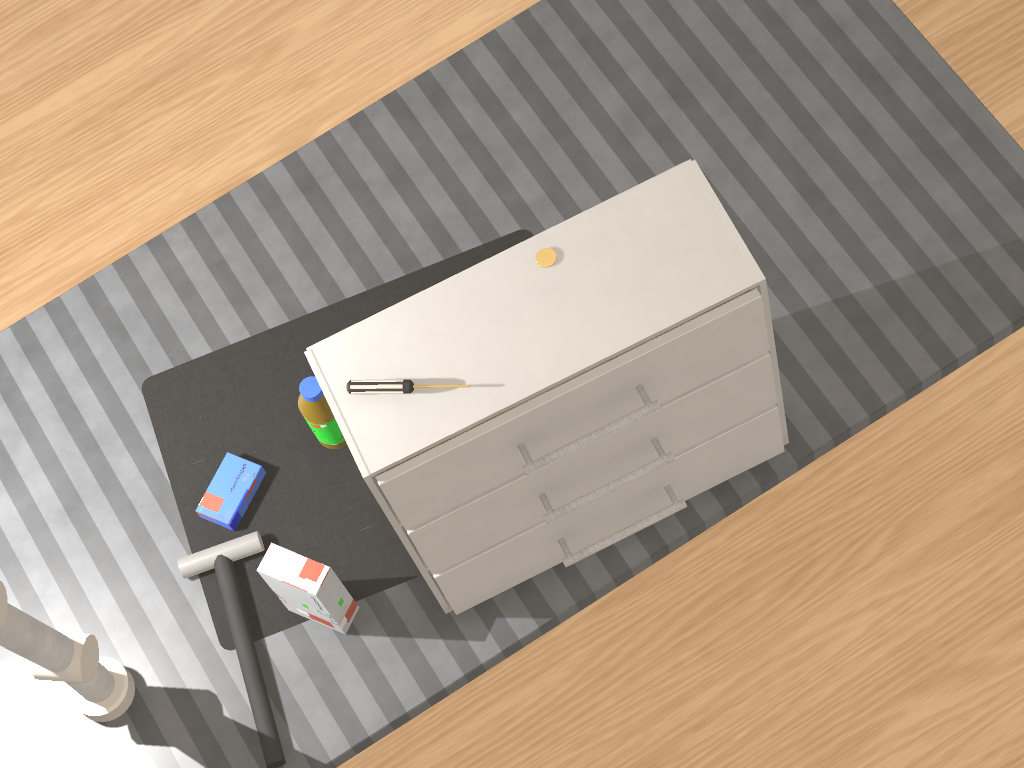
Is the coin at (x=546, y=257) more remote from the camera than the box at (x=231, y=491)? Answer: no
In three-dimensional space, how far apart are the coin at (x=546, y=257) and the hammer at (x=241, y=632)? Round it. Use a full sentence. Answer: In the real scene, the coin at (x=546, y=257) and the hammer at (x=241, y=632) are separated by 2 feet, point to point.
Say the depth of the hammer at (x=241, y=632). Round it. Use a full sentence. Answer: In this image, the depth of the hammer at (x=241, y=632) is roughly 9 feet.
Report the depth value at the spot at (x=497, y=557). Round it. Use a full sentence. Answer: The camera depth at the spot at (x=497, y=557) is 9 feet.
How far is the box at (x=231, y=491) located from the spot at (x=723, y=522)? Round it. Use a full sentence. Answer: The spot at (x=723, y=522) lies at a distance from the box at (x=231, y=491) of about 3 feet.
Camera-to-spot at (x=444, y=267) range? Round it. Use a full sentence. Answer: The camera depth at the spot at (x=444, y=267) is 10 feet.
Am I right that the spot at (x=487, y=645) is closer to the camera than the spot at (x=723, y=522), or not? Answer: yes
